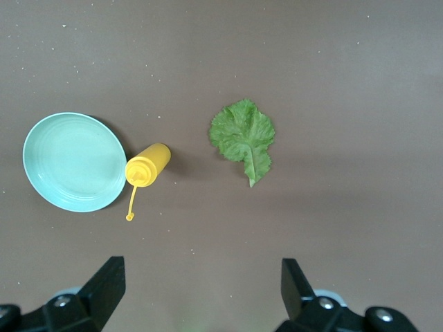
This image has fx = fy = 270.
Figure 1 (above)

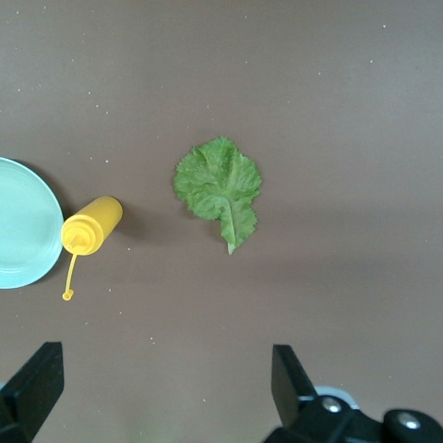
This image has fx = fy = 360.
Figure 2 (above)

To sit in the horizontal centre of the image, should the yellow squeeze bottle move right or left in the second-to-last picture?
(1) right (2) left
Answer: 1
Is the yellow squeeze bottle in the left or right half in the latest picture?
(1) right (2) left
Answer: 2
